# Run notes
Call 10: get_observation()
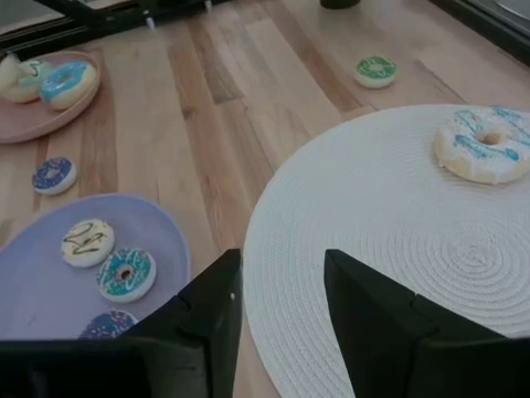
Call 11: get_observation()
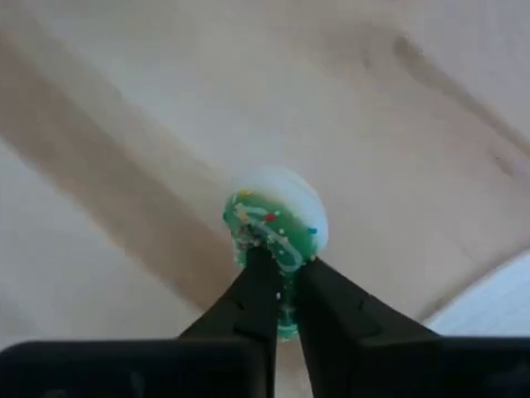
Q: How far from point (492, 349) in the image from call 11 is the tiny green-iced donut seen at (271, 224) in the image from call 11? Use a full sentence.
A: A string stretched from the tiny green-iced donut seen at (271, 224) in the image from call 11 to point (492, 349) in the image from call 11 would measure 7 centimeters.
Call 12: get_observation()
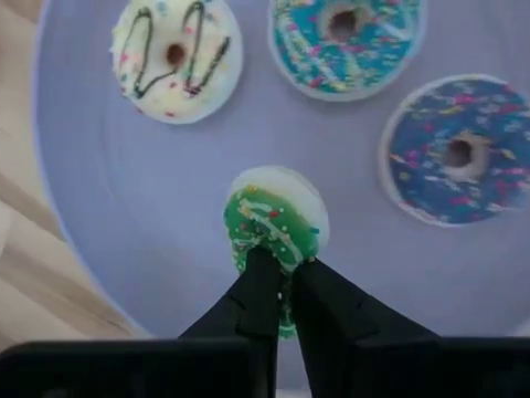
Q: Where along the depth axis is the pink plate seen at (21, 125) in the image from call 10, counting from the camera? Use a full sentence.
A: Seen from the camera, the pink plate seen at (21, 125) in the image from call 10 lies at a depth of 48 centimeters.
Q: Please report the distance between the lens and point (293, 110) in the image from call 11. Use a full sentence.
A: The z-distance from the camera to point (293, 110) in the image from call 11 is 14 centimeters.
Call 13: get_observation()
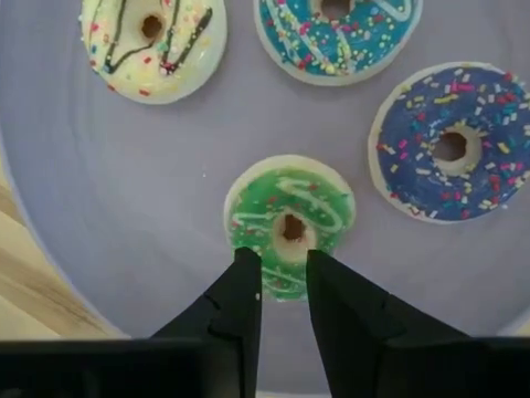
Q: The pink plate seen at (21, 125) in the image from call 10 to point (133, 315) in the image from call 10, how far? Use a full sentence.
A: The distance from the pink plate seen at (21, 125) in the image from call 10 to point (133, 315) in the image from call 10 is 35 centimeters.
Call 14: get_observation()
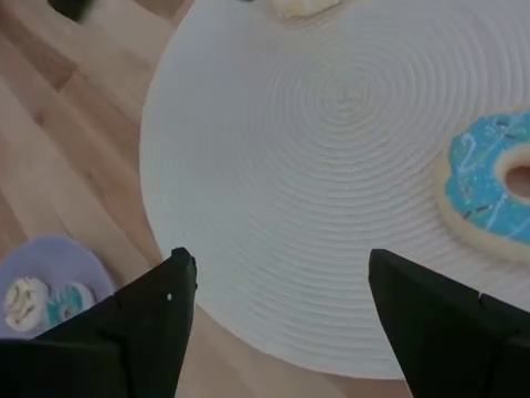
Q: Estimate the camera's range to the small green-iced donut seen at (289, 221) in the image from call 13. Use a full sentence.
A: From the lens, the small green-iced donut seen at (289, 221) in the image from call 13 is about 12 centimeters away.
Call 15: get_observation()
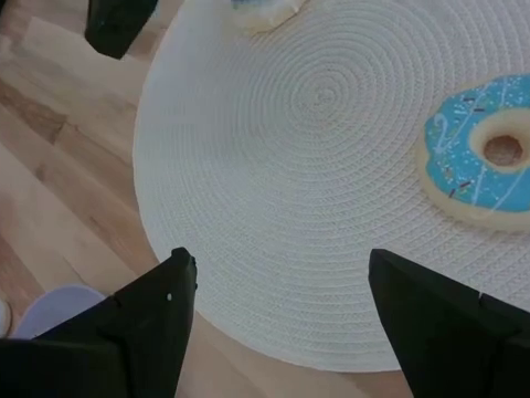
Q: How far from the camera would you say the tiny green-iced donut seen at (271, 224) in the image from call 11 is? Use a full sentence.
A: The distance between the lens and the tiny green-iced donut seen at (271, 224) in the image from call 11 is 10 centimeters.
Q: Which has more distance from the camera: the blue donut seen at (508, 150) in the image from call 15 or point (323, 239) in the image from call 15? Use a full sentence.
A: Between the blue donut seen at (508, 150) in the image from call 15 and point (323, 239) in the image from call 15, the one that lies farther from the camera is point (323, 239) in the image from call 15.
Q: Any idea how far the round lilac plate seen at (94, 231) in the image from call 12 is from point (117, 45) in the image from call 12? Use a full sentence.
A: A string stretched from the round lilac plate seen at (94, 231) in the image from call 12 to point (117, 45) in the image from call 12 would measure 7 centimeters.
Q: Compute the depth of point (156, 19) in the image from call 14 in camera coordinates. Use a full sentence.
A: The depth of point (156, 19) in the image from call 14 is 36 centimeters.
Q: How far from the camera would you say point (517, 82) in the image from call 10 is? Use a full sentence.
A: The scene depth at point (517, 82) in the image from call 10 is 41 centimeters.
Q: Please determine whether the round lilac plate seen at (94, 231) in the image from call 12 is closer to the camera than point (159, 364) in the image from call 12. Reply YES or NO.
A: NO
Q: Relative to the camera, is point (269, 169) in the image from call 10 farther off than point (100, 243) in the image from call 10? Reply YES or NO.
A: YES
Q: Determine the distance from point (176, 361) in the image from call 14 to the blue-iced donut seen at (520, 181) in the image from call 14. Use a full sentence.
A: The blue-iced donut seen at (520, 181) in the image from call 14 lies at a distance from point (176, 361) in the image from call 14 of about 20 centimeters.
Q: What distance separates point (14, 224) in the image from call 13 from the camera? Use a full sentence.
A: Looking through the camera, point (14, 224) in the image from call 13 is about 16 centimeters away.
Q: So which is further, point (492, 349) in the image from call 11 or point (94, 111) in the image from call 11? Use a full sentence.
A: Ranking point (492, 349) in the image from call 11 and point (94, 111) in the image from call 11 by depth, the farther comes out as point (94, 111) in the image from call 11.
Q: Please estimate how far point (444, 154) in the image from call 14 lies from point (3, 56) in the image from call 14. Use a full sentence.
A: The real-world distance between point (444, 154) in the image from call 14 and point (3, 56) in the image from call 14 is approximately 55 centimeters.
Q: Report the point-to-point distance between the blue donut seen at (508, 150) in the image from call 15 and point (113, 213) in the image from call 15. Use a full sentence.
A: From the blue donut seen at (508, 150) in the image from call 15 to point (113, 213) in the image from call 15 it is 31 centimeters.
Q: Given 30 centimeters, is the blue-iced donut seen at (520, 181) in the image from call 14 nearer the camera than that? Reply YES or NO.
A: YES
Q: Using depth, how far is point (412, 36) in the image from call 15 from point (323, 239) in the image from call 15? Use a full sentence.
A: The straight-line distance between point (412, 36) in the image from call 15 and point (323, 239) in the image from call 15 is 14 centimeters.
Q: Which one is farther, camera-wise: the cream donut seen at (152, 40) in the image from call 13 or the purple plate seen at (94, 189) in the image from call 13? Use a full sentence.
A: Between the cream donut seen at (152, 40) in the image from call 13 and the purple plate seen at (94, 189) in the image from call 13, the greater distance from the camera belongs to the purple plate.
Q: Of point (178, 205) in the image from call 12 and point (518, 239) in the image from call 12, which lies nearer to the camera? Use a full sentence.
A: In the depth comparison of point (178, 205) in the image from call 12 and point (518, 239) in the image from call 12, the closer one is point (518, 239) in the image from call 12.
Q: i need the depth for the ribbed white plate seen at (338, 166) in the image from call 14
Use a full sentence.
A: The depth of the ribbed white plate seen at (338, 166) in the image from call 14 is 25 centimeters.
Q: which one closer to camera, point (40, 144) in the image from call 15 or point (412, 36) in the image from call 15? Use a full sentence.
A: Checking point (40, 144) in the image from call 15 against point (412, 36) in the image from call 15, the one with less depth is point (412, 36) in the image from call 15.
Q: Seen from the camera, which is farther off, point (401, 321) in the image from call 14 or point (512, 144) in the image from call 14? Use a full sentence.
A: Of the pair point (401, 321) in the image from call 14 and point (512, 144) in the image from call 14, the one farther out is point (512, 144) in the image from call 14.
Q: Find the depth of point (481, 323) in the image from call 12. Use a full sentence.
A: The distance between the lens and point (481, 323) in the image from call 12 is 12 centimeters.
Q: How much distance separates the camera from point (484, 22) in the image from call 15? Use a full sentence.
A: From the lens, point (484, 22) in the image from call 15 is about 22 centimeters away.
